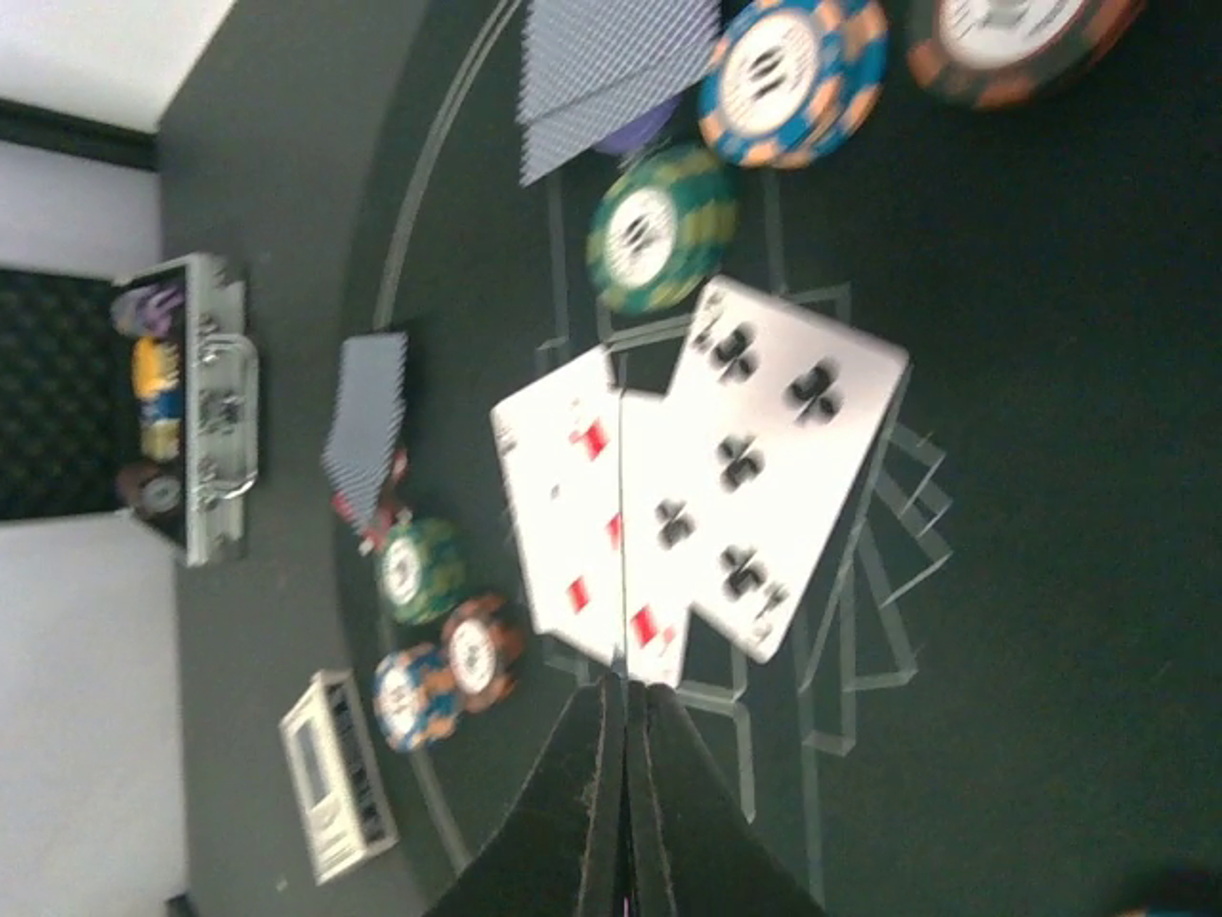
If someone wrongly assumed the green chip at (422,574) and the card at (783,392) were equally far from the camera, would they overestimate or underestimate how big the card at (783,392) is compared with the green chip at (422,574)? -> overestimate
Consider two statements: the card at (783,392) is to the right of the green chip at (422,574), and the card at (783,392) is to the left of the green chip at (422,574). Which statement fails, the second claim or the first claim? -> the second claim
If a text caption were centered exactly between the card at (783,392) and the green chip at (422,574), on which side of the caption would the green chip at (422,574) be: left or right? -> left
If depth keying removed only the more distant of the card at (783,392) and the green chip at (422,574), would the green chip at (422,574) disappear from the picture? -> yes
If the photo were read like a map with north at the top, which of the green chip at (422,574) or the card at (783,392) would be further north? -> the card
